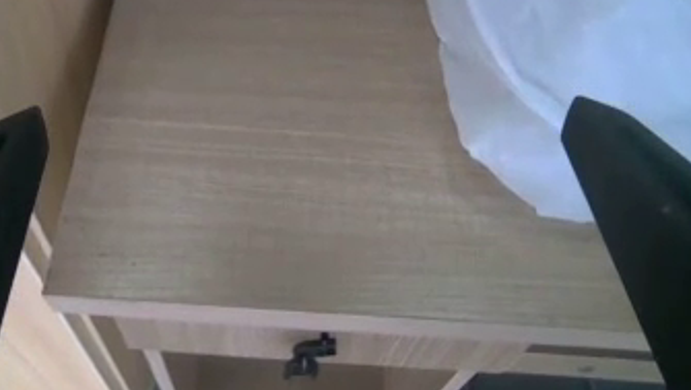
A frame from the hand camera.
Query: Let me know the depth of pixel (648, 112).
[A] 274 mm [B] 406 mm
Result: B
Query: Work out how far pixel (207, 205) is from pixel (531, 170).
[A] 450 mm [B] 194 mm [C] 295 mm
Result: B
Query: Check whether the distance from the camera to pixel (531, 170) exceeds 230 mm.
[A] No [B] Yes
Result: B
Query: closest to cam between pixel (83, 277) and pixel (463, 166)?
[A] pixel (463, 166) [B] pixel (83, 277)
Result: B
Query: Along the viewing direction, how far away is pixel (192, 147)?
[A] 435 mm [B] 263 mm
Result: A
Query: Pixel (463, 166) is how far from pixel (192, 147)?
[A] 323 mm [B] 176 mm [C] 96 mm [D] 592 mm
Result: B
